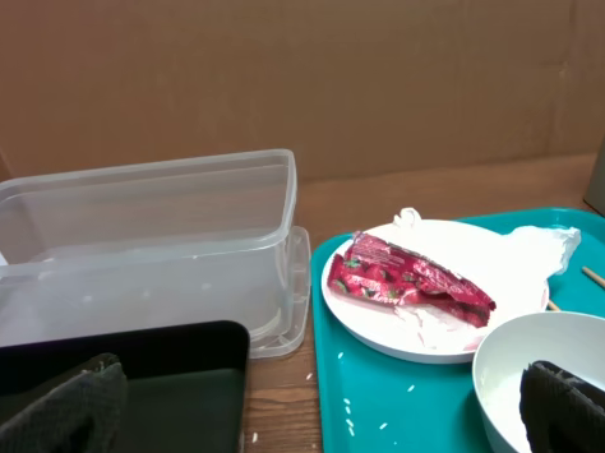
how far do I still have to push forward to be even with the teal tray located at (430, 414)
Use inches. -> About 4.6 in.
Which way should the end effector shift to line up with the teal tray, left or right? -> Right.
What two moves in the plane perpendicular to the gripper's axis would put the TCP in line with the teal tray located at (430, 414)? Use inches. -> Right: 2.7 in, down: 5.9 in.
